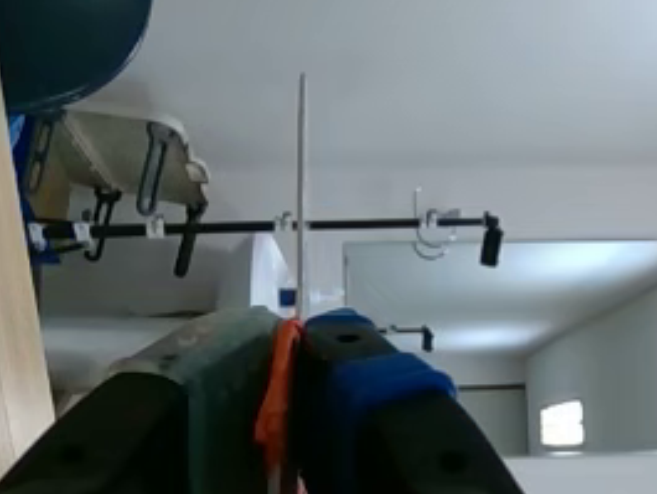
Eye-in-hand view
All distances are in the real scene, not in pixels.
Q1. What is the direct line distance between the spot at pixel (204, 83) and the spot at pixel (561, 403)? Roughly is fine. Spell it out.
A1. One hundred sixty-two centimetres

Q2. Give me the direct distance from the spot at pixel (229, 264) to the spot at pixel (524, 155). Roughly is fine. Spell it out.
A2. Eighty-three centimetres

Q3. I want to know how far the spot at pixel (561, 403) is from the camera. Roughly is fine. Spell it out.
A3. Three hundred seven centimetres

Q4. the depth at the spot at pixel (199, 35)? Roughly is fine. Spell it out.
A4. One hundred ninety-six centimetres

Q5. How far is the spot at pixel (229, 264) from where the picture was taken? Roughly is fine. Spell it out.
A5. Two hundred forty-one centimetres

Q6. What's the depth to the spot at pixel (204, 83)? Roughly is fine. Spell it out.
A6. Two hundred sixteen centimetres

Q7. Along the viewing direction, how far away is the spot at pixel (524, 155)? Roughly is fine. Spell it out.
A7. Two hundred fifty-eight centimetres

